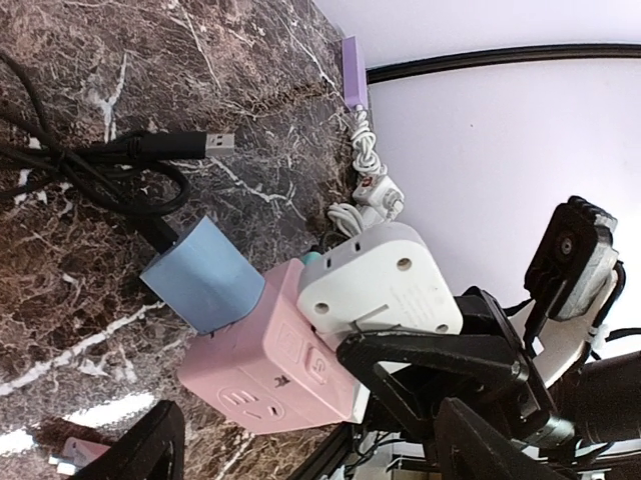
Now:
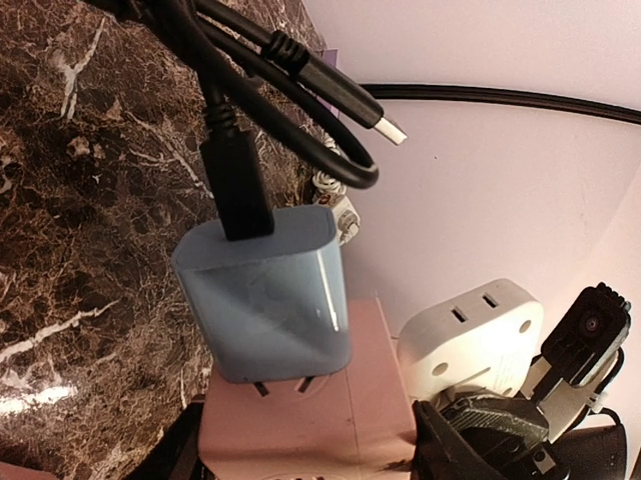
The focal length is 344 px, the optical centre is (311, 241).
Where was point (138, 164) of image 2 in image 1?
[180, 173]
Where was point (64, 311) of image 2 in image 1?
[130, 306]
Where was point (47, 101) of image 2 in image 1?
[91, 133]
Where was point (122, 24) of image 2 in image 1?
[143, 55]
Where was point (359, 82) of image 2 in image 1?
[384, 64]
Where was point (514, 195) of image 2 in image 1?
[554, 151]
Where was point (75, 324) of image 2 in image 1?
[141, 316]
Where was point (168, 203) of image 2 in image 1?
[213, 203]
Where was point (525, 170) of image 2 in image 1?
[561, 124]
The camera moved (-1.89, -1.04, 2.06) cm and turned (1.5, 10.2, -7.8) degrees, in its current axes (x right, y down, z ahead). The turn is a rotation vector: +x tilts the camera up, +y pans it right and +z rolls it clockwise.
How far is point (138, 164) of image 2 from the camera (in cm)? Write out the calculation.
Match in image 1: (180, 173)
Lens distortion: too large to triangulate
Depth by eye ≈ 20.6 cm
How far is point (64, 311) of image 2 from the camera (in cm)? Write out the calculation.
Match in image 1: (130, 306)
Lens distortion: too large to triangulate
Depth by eye ≈ 15.3 cm
